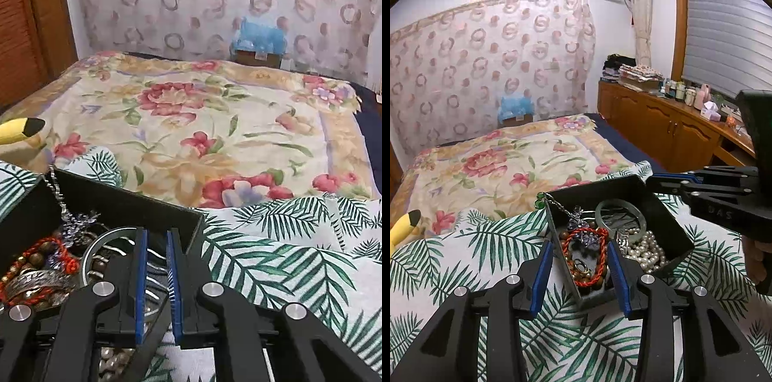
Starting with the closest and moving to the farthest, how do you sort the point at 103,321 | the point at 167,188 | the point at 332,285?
the point at 103,321, the point at 332,285, the point at 167,188

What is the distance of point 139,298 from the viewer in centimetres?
8.0

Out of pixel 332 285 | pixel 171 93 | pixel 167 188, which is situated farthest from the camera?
pixel 171 93

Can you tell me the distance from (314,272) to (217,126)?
69.0 centimetres

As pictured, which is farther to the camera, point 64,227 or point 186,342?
point 64,227

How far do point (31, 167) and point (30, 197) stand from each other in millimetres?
602

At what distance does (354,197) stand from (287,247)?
53.3 centimetres

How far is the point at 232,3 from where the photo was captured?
1.460 m

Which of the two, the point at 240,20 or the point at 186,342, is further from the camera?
the point at 240,20

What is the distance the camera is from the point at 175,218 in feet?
0.550

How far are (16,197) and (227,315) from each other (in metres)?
0.259

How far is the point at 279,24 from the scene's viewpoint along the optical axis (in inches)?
58.24

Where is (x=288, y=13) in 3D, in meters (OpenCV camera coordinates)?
(0.691, -1.140, 1.408)

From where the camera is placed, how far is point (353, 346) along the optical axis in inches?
5.68

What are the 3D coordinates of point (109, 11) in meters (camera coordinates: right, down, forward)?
(-0.578, -1.370, 1.640)

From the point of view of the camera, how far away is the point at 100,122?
0.836 m

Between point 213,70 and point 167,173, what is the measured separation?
2.319 feet

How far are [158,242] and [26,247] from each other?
0.104 m

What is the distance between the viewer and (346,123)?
2.807ft

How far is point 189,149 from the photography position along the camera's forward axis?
73.3cm

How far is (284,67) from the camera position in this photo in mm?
1648

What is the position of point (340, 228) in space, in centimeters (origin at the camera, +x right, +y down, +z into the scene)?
(30.0, 7.9, 47.5)

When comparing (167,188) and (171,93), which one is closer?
(167,188)
